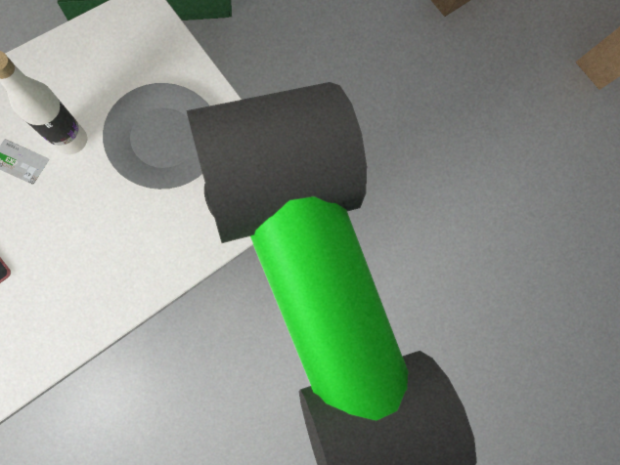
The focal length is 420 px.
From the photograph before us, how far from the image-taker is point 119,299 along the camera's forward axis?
70.0cm

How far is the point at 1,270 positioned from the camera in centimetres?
67.4

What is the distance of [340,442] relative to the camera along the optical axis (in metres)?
0.292

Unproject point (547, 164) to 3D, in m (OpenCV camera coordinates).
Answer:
(1.095, -0.313, 1.978)

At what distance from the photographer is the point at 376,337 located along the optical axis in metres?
0.305

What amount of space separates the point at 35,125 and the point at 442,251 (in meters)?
1.557

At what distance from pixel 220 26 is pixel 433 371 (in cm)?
192.9

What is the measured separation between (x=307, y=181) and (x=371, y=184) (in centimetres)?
157.9

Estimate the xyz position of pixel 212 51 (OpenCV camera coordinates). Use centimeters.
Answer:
(-43.0, -79.9, 185.0)

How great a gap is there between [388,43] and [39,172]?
1.711 m

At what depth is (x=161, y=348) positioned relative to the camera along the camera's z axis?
1.557m

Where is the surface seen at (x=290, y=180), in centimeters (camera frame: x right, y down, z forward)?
(-1.3, -3.4, 27.7)

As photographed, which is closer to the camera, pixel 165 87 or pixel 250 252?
pixel 165 87

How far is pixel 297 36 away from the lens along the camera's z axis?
1929 mm

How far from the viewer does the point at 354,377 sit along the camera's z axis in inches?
11.74

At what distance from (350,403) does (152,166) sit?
0.602 metres

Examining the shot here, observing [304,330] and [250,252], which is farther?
[250,252]

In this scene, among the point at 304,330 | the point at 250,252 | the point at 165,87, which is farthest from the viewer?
the point at 250,252

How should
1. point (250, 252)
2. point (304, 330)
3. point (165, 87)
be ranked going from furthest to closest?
point (250, 252)
point (165, 87)
point (304, 330)

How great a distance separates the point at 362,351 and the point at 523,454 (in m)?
1.790

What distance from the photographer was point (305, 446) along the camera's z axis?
5.117 ft

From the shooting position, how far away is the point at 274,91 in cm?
185.3
